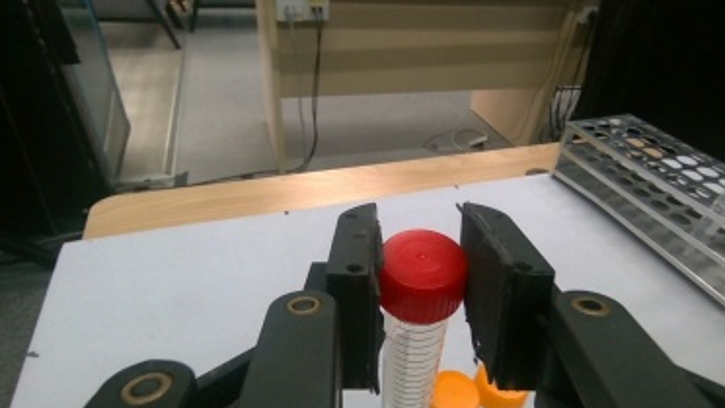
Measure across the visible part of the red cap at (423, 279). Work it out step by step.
Actual size ≈ 2.4 cm
Edges: (423, 231), (423, 323)
Size in pixels = 323 − 231 = 92 px
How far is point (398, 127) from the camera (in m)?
2.21
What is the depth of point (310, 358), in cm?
6.1
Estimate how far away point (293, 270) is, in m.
0.38
